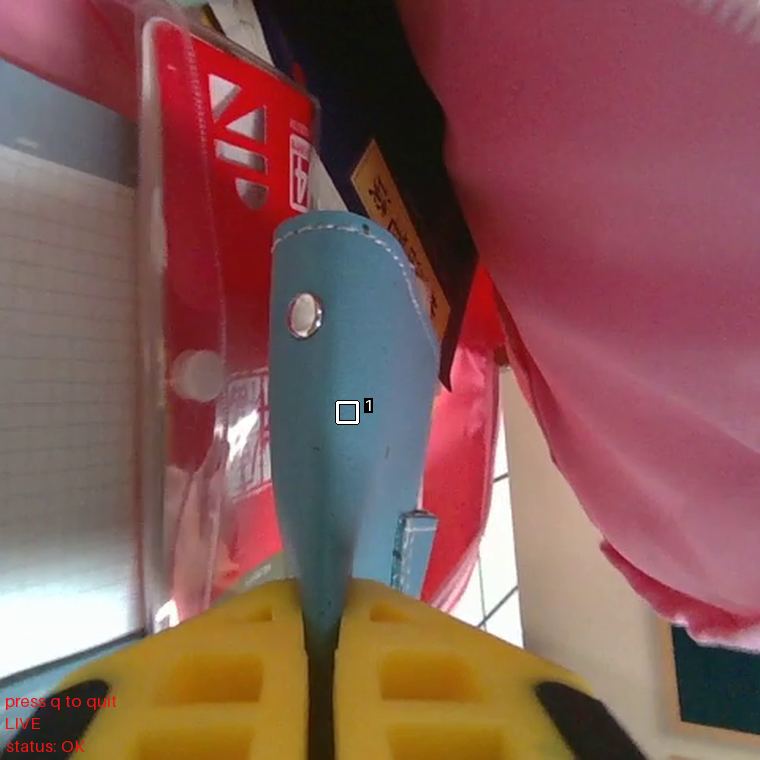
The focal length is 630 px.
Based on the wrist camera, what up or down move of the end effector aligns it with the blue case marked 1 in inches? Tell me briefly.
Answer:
Target offset 1.2in up.
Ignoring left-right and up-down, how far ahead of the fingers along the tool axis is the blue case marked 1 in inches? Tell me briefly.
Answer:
Close to 0.3in.
